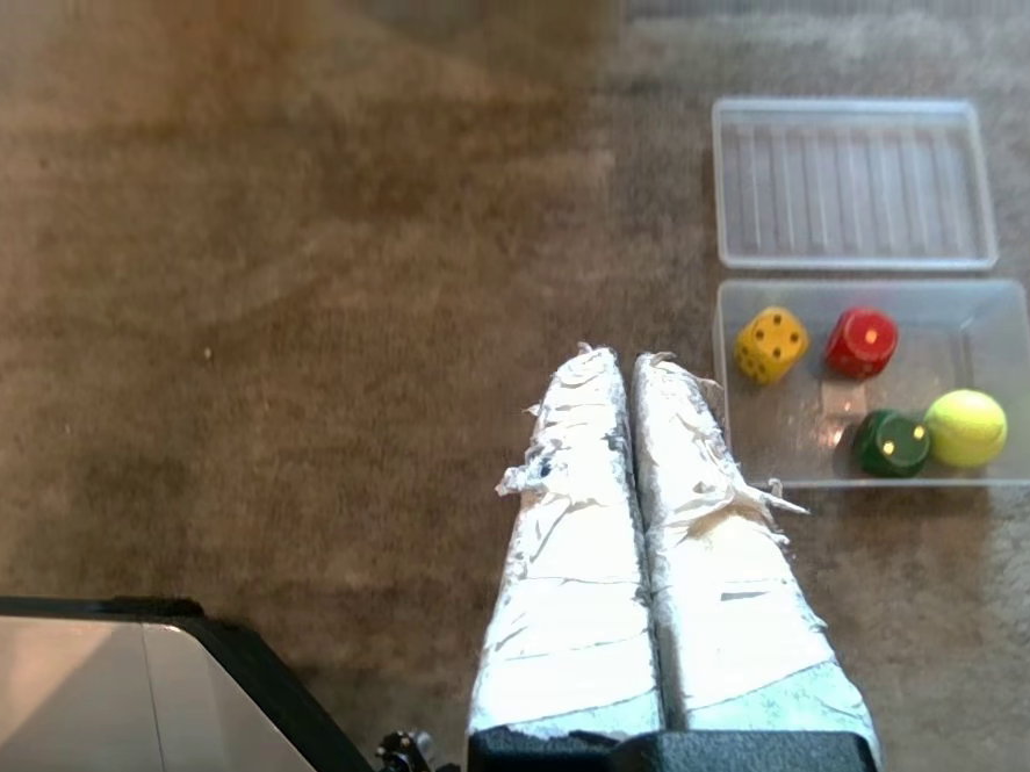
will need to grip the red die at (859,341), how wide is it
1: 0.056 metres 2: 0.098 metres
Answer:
1: 0.056 metres
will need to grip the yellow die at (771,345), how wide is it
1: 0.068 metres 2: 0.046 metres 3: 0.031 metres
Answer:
1: 0.068 metres
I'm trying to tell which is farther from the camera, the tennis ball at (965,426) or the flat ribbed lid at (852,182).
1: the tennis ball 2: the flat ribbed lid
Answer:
2: the flat ribbed lid
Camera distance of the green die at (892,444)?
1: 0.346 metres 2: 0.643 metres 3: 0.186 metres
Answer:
2: 0.643 metres
